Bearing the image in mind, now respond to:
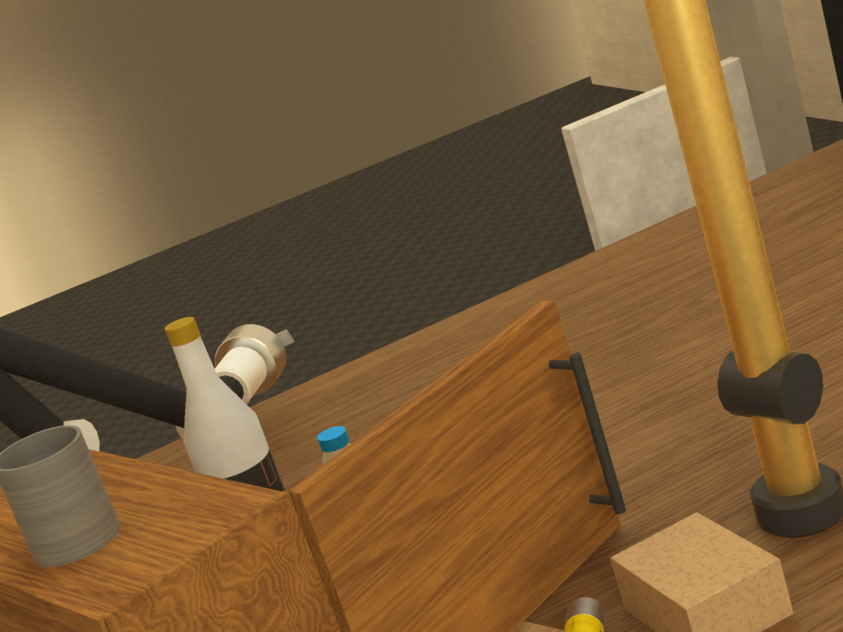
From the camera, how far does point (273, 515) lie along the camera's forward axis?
1.095 metres

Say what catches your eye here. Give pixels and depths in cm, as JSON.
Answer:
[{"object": "mug", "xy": [58, 496], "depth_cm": 108.9}]

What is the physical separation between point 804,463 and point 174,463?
2.975 feet

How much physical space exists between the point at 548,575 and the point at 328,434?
276 mm

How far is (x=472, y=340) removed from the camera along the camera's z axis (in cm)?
198.8

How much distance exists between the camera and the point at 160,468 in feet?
4.026

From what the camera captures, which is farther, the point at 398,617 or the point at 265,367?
the point at 265,367

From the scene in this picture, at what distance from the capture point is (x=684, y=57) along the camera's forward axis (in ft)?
3.798

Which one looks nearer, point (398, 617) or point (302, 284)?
point (398, 617)

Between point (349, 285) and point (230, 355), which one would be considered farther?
point (349, 285)

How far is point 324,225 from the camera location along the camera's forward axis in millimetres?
5309

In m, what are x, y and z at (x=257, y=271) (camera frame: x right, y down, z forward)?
(-0.563, -0.151, 4.996)

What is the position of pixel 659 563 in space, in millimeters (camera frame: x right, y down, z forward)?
(199, 206, 1215)

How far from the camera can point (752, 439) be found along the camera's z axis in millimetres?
1482

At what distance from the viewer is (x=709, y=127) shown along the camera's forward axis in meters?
1.176

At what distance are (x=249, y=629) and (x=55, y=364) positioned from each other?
506mm

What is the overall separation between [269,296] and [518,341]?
11.305 feet

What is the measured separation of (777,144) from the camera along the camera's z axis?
3.934 m
